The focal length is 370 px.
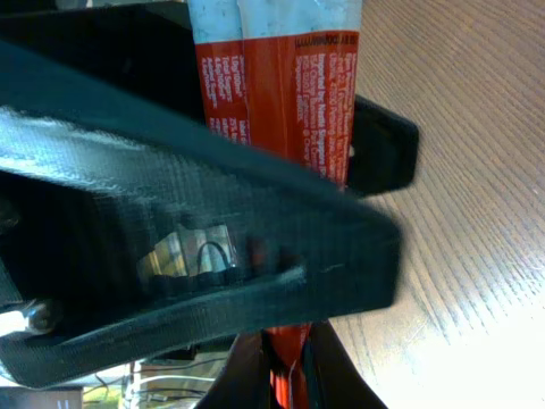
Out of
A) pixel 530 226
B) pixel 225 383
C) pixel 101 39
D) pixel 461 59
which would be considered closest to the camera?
pixel 225 383

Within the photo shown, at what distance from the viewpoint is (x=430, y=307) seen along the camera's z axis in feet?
0.762

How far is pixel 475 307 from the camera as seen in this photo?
205 mm

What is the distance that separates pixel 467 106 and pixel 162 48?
19.7cm

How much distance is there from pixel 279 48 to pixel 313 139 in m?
0.016

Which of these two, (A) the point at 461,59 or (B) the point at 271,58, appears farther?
(A) the point at 461,59

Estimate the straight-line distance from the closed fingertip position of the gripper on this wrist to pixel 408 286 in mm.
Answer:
184

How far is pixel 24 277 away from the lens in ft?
0.223

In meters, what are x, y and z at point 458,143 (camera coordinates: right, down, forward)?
(0.116, -0.038, 0.228)

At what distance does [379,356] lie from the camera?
269mm

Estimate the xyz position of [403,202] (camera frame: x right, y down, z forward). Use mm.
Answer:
(95, -1, 265)

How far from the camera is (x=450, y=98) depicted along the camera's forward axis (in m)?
0.237

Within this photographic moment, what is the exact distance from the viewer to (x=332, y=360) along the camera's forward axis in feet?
0.216

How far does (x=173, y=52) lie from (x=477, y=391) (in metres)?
0.222

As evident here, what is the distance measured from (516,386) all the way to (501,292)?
46mm

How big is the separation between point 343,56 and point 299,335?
0.171 ft

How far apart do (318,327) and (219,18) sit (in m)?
0.063

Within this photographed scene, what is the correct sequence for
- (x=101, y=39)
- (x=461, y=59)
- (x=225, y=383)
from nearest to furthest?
(x=225, y=383), (x=101, y=39), (x=461, y=59)

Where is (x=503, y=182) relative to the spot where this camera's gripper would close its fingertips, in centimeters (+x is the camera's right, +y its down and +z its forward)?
(12.5, -4.7, 10.3)

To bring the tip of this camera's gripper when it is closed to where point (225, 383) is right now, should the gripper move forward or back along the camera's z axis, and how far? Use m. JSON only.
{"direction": "back", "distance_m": 0.034}

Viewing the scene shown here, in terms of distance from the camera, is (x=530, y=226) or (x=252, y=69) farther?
(x=530, y=226)

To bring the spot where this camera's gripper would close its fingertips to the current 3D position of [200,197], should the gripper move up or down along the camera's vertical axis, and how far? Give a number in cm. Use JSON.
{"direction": "up", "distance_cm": 3.5}

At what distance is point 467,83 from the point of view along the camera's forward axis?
0.743ft

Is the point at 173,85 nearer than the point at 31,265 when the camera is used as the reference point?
No

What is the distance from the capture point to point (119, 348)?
0.065 metres

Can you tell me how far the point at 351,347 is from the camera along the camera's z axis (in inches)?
11.90

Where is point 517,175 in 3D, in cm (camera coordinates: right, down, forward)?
(13.0, -1.5, 19.2)
